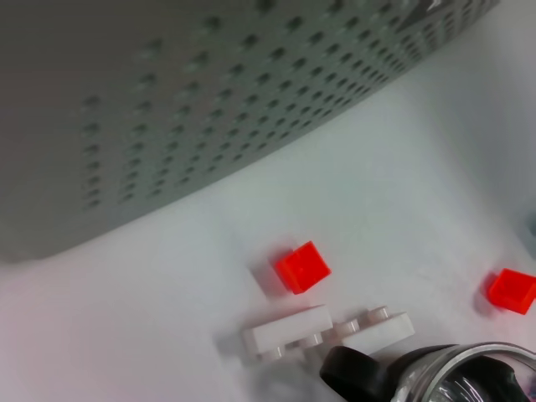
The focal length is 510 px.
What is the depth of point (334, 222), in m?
0.226
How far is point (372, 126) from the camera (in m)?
0.245
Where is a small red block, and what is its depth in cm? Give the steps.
Location: (302, 268)
Endpoints: (283, 282), (321, 256)
Span in pixels = √((321 − 283)² + (282 − 256)²) = 46 px
Actual span ≈ 1.9 cm
Distance from the camera = focal length × actual span / span in pixels = 510 × 1.9 / 46 = 21.1 cm
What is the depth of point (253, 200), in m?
0.218
